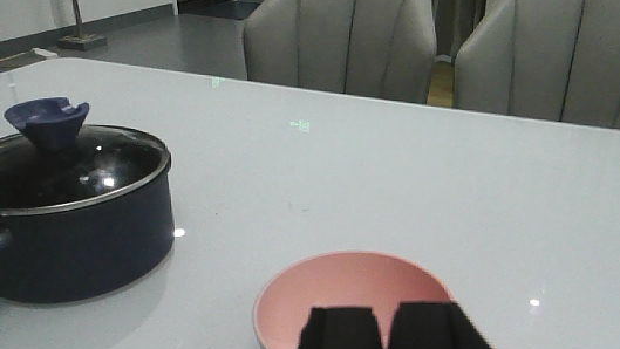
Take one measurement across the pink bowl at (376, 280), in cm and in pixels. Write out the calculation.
Real span ≈ 13.6 cm
Opposite edges: (255, 325), (438, 281)
Span in the image = √((438 - 255)² + (325 - 281)²) = 188 px
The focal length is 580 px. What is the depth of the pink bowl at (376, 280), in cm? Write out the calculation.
Depth = focal length · real span / span in the image = 580 · 13.6 / 188 = 42.0 cm
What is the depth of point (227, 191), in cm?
65.5
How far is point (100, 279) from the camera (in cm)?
46.7
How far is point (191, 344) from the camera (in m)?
0.43
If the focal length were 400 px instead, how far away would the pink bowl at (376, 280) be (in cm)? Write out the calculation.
Depth = focal length · real span / span in the image = 400 · 13.6 / 188 = 28.9 cm
